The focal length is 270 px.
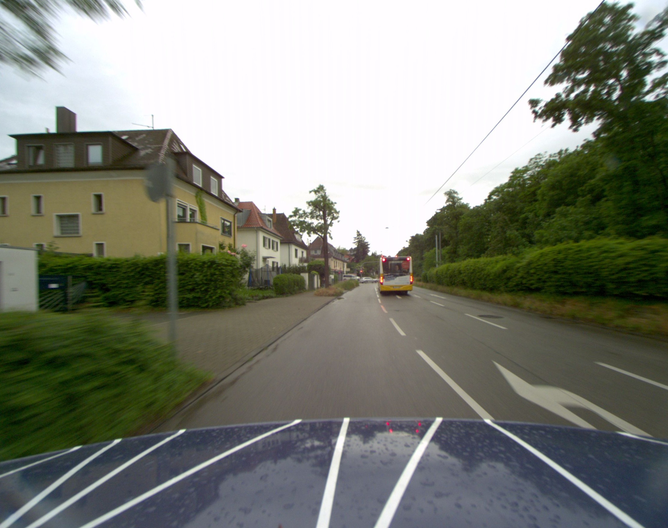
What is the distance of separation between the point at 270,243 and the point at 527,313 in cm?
2963

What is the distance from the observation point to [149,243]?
17.2m

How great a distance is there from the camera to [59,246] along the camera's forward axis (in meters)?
17.8

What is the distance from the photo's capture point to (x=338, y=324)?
372 inches

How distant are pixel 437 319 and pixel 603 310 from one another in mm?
4931

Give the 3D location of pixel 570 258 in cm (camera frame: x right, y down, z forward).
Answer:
(802, -18, 890)

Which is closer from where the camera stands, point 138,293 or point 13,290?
point 13,290

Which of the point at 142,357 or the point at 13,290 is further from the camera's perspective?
the point at 13,290

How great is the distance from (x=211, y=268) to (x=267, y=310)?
10.2ft

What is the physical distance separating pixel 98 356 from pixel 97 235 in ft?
62.4

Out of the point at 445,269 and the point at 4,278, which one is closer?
the point at 4,278

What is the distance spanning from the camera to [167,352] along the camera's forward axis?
3.85 m

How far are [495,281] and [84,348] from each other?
1686cm

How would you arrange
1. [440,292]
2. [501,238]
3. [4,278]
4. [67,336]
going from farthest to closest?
[501,238] → [440,292] → [4,278] → [67,336]

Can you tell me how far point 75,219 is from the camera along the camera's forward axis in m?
18.2

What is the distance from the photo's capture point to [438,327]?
26.7 ft

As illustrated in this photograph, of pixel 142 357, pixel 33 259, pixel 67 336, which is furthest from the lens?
pixel 33 259

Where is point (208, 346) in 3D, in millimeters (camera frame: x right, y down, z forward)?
(-2878, 1904, 6364)

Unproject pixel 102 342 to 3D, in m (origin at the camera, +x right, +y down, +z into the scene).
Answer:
(-2.59, 0.89, 3.17)

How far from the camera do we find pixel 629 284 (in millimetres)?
7146

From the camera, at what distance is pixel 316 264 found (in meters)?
33.8

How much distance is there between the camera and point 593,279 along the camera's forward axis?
8.17 metres

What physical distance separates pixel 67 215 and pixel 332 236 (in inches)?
657
